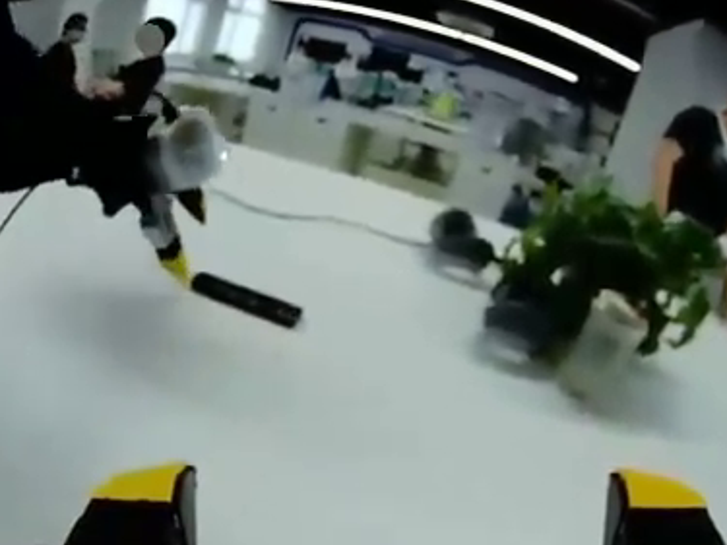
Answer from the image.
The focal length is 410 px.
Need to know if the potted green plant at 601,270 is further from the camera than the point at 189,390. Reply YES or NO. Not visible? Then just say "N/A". YES
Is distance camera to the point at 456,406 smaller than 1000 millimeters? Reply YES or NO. YES
